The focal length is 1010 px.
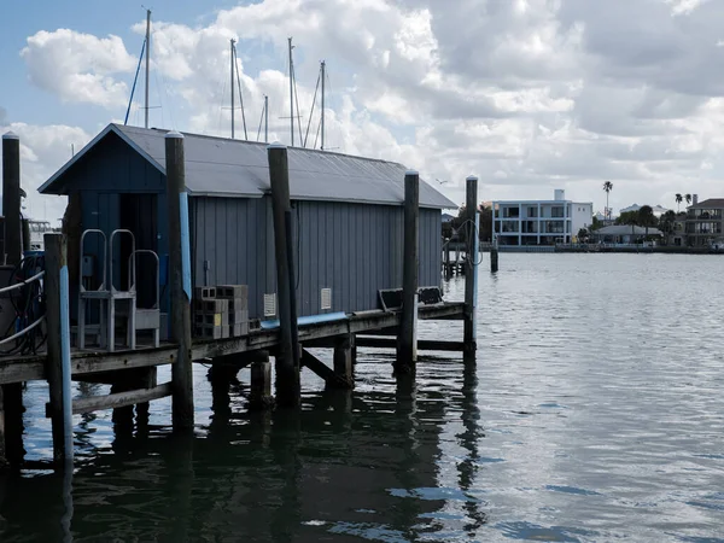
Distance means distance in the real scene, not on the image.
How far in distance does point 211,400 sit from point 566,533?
32.6ft

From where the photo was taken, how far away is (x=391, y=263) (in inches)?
897

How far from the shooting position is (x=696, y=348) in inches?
1251

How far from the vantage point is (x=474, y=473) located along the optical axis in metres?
14.9

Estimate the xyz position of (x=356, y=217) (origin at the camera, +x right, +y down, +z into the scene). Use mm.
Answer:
(-114, -1127, 21250)

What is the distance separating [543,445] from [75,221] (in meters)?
8.72

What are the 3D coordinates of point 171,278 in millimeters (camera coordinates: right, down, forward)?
(-2865, 100, 15266)

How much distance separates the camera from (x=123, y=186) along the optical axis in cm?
1670

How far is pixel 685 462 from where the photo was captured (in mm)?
15680

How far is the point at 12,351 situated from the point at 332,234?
26.2ft

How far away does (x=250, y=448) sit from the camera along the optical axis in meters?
16.1

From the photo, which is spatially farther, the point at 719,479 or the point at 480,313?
the point at 480,313

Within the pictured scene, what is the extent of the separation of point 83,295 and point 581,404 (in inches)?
429

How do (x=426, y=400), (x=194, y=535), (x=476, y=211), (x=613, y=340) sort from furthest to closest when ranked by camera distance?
(x=613, y=340)
(x=476, y=211)
(x=426, y=400)
(x=194, y=535)

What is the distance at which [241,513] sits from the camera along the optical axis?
500 inches

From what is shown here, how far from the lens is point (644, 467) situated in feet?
50.3

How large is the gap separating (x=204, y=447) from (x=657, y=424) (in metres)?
8.40

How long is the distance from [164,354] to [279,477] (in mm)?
2526

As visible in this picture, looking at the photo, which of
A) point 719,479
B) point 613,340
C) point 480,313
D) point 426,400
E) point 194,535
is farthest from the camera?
point 480,313

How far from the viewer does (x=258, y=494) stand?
44.5 feet

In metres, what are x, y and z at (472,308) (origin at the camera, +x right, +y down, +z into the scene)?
(2.87, 0.96, 26.28)

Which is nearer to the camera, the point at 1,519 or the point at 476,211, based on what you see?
the point at 1,519

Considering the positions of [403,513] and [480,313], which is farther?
[480,313]
